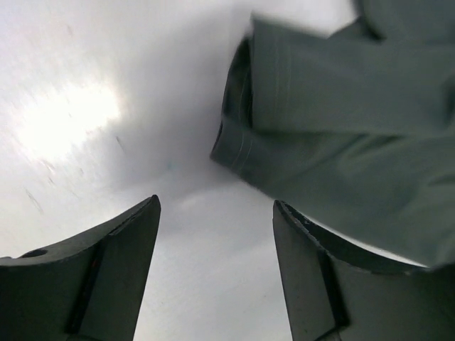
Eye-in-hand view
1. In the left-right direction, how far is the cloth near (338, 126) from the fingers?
7.8 centimeters to the right
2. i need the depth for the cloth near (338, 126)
Approx. 18.1 centimeters
